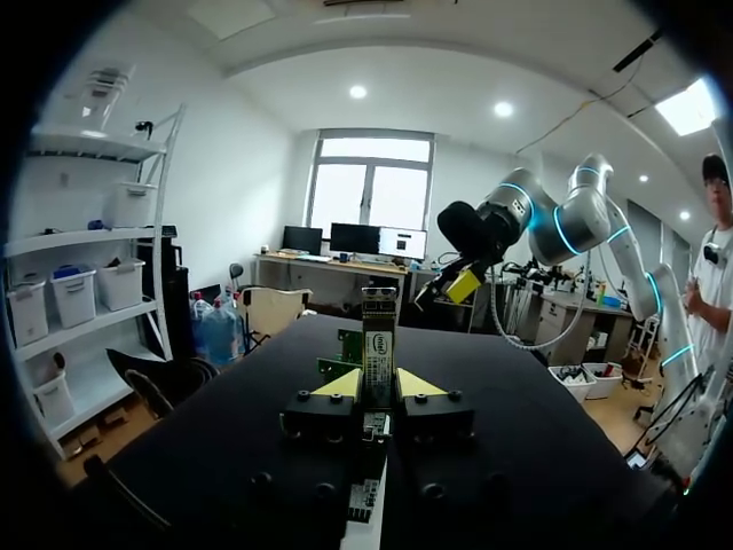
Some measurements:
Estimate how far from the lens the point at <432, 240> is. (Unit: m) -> Around 3.00 meters.
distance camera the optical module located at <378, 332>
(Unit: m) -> Around 0.11 meters.
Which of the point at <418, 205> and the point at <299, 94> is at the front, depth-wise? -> The point at <299, 94>.
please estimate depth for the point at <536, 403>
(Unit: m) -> Around 0.33 meters.
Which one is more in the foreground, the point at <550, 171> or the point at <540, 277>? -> The point at <540, 277>.
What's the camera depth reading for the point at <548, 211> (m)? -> Around 0.36 meters.
